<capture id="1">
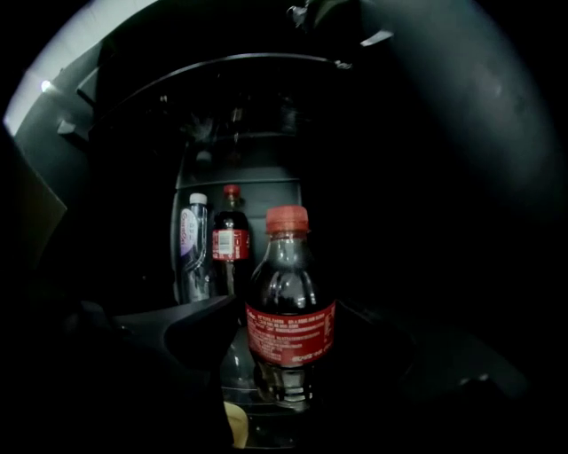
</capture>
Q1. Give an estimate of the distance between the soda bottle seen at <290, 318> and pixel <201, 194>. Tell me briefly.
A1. approx 25.7cm

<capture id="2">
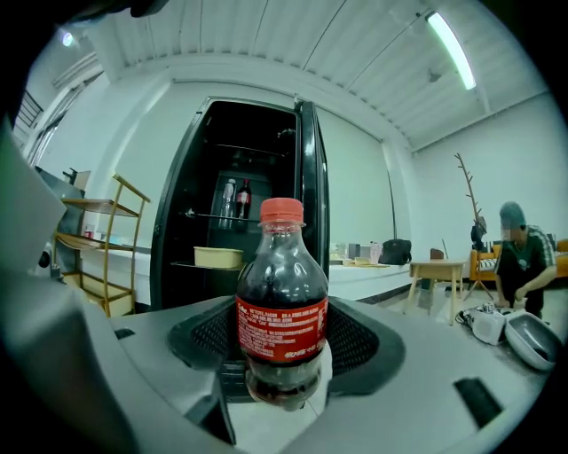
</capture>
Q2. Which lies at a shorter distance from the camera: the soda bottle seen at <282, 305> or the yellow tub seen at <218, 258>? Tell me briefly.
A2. Going with the soda bottle.

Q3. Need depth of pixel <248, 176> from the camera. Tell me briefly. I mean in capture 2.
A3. Depth: 66.4cm.

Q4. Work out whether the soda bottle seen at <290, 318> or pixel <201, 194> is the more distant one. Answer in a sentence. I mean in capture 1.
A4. My answer is pixel <201, 194>.

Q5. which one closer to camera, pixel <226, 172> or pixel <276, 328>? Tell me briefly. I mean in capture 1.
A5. Going with pixel <276, 328>.

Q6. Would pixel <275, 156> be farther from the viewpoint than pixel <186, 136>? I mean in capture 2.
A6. Yes.

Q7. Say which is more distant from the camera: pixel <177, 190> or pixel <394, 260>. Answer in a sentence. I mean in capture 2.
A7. Pixel <394, 260> is further away.

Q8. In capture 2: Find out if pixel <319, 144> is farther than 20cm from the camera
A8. Yes.

